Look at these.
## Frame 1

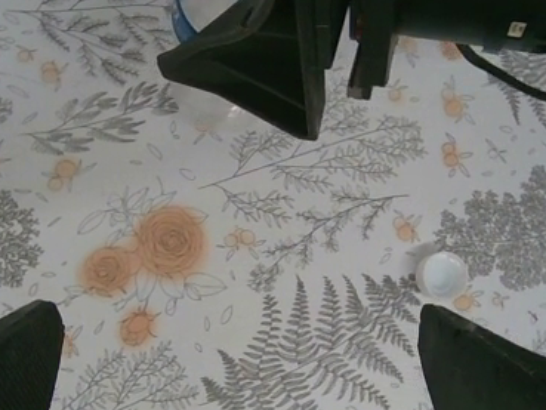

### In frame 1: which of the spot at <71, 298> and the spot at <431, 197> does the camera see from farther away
The spot at <431, 197>.

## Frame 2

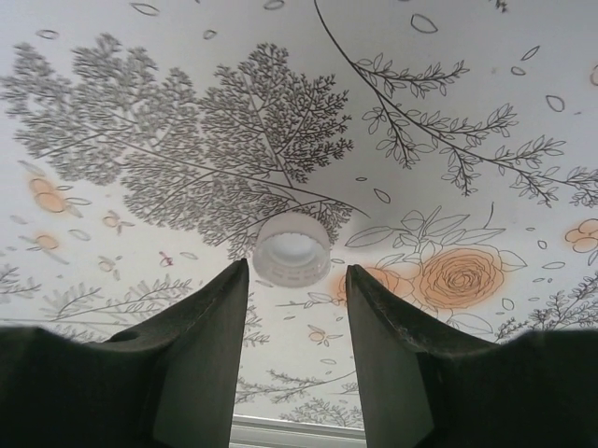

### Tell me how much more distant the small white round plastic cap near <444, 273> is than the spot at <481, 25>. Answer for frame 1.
Approximately 17.6 cm.

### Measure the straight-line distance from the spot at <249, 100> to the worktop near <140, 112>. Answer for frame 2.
Approximately 3.9 cm.

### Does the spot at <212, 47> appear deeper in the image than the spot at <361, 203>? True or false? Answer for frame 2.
False.

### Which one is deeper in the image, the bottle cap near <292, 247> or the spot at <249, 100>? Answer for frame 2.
The bottle cap near <292, 247>.

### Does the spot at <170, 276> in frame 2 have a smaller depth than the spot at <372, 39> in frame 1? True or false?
True.

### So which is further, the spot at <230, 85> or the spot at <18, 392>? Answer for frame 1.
The spot at <230, 85>.

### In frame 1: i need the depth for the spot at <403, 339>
Approximately 37.5 cm.

